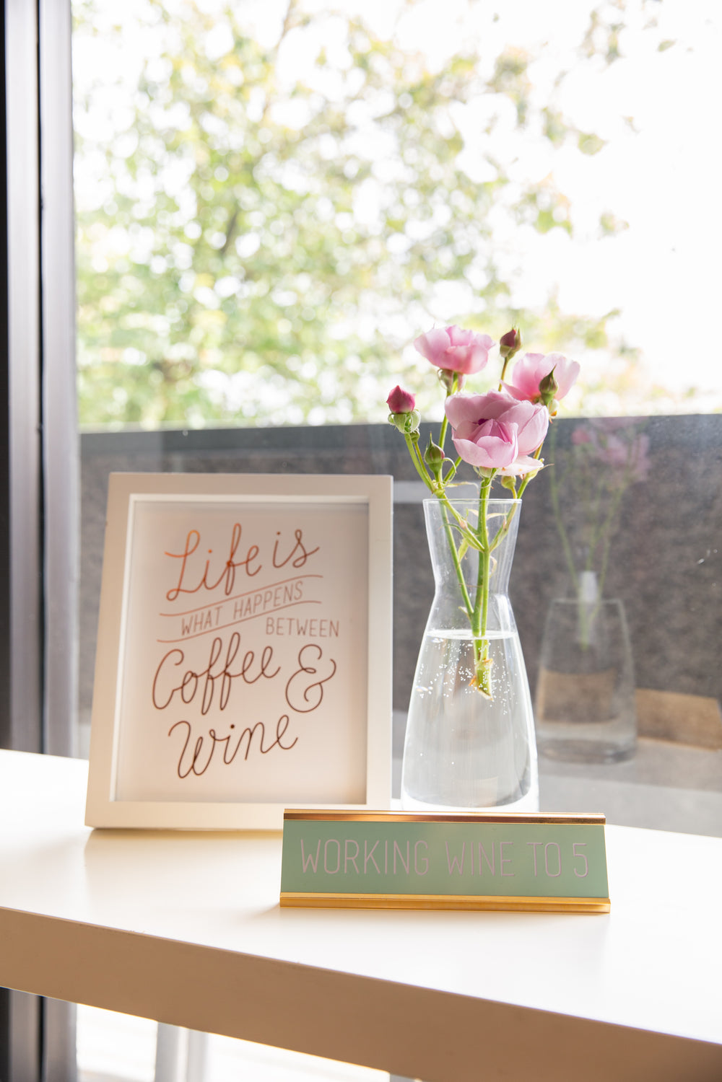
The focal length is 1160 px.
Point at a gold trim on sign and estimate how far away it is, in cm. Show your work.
Position in the image: (436, 900)
Endpoints: (281, 897), (609, 907)
Size in the image = √((609 - 281)² + (907 - 897)²) = 328 px
True size ≈ 20.0 cm
Depth = focal length × true size / size in the image = 1160 × 20.0 / 328 = 70.7 cm
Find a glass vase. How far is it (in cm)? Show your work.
Position in the image: (447, 674)
Endpoints: (470, 486), (470, 807)
Size in the image = 807 - 486 = 321 px
True size ≈ 21.8 cm
Depth = focal length × true size / size in the image = 1160 × 21.8 / 321 = 78.8 cm
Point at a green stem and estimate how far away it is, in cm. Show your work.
Position in the image: (483, 596)
Endpoints: (483, 694), (487, 477)
Size in the image = √((487 - 483)² + (694 - 477)²) = 217 px
True size ≈ 14.7 cm
Depth = focal length × true size / size in the image = 1160 × 14.7 / 217 = 78.6 cm
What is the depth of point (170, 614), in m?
0.839
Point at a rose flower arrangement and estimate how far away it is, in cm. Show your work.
Position in the image: (484, 447)
Endpoints: (474, 684), (487, 337)
Size in the image = √((487 - 474)² + (684 - 337)²) = 347 px
True size ≈ 23.4 cm
Depth = focal length × true size / size in the image = 1160 × 23.4 / 347 = 78.2 cm
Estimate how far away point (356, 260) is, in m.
1.042
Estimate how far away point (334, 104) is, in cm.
104.0
